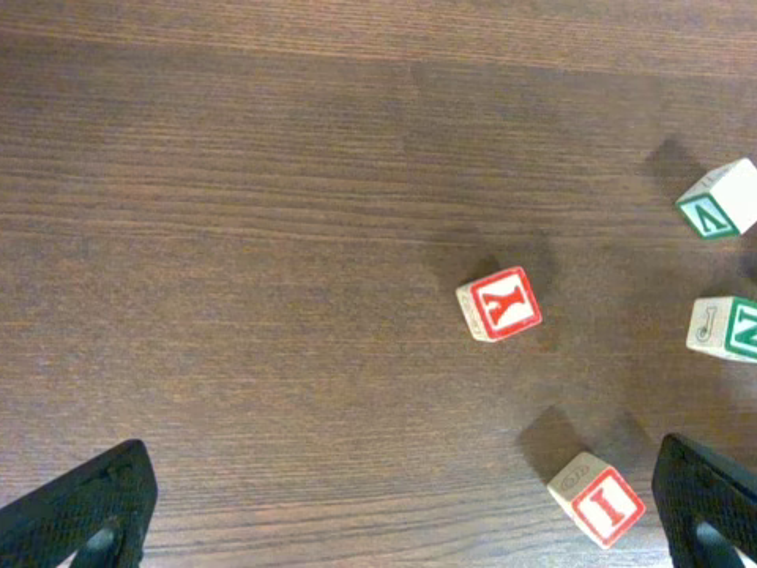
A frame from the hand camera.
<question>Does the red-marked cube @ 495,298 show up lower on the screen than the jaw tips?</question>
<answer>no</answer>
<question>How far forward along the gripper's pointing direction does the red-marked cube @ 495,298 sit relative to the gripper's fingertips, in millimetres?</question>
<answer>153 mm</answer>
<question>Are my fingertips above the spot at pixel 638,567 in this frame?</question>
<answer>yes</answer>
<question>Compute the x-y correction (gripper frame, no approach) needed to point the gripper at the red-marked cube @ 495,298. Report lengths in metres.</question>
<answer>right 0.043 m; down 0.044 m</answer>
